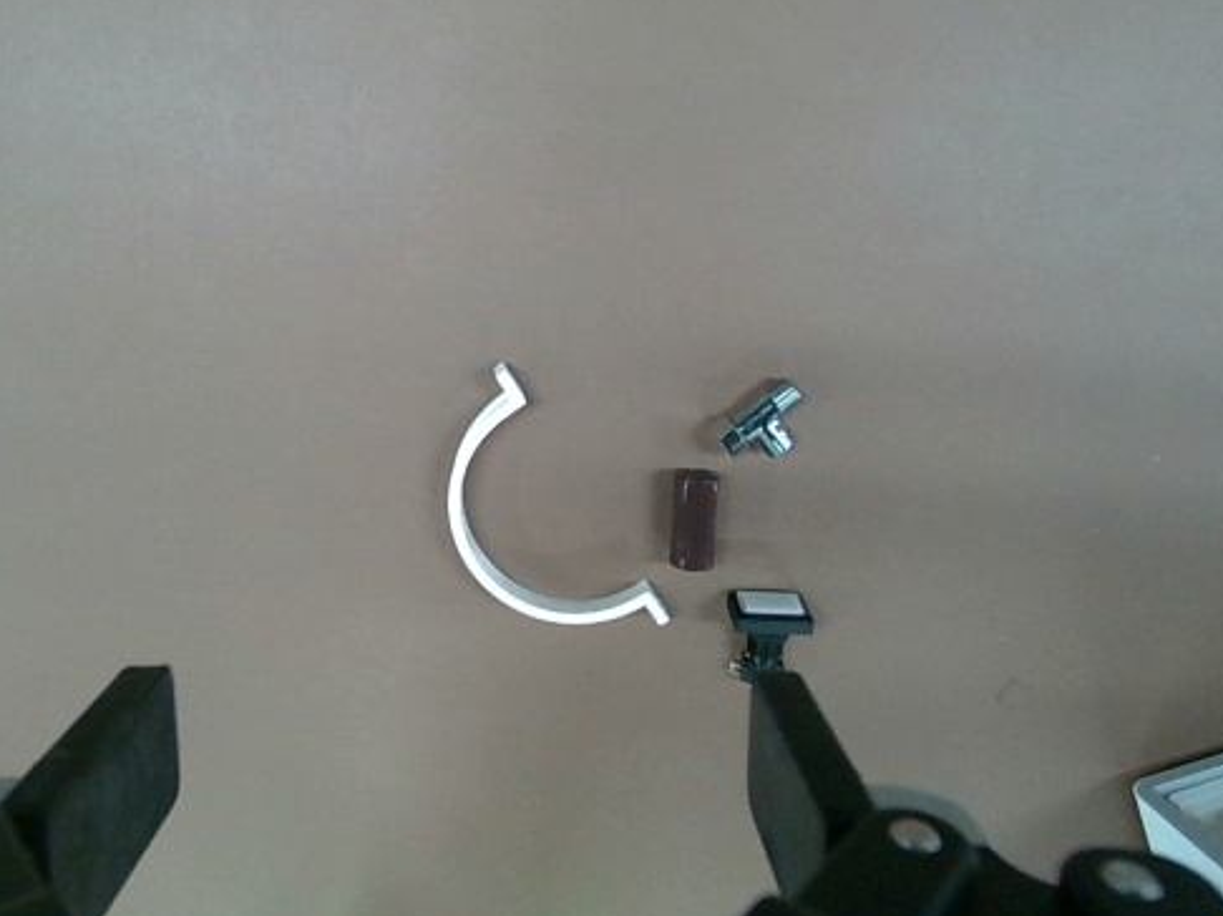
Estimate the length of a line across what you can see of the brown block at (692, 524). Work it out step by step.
Real size ≈ 6.5 cm
Opposite edges: (691, 570), (695, 469)
Size in pixels = sqrt((695 - 691)^2 + (570 - 469)^2) = 101 px
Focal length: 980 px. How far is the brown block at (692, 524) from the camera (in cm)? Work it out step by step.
Depth = focal length * real size / size in pixels = 980 * 6.5 / 101 = 63.1 cm
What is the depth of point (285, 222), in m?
0.621
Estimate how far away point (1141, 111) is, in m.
0.608
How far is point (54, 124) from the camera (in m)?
0.613
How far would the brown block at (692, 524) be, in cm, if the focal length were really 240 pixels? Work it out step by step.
Depth = focal length * real size / size in pixels = 240 * 6.5 / 101 = 15.4 cm
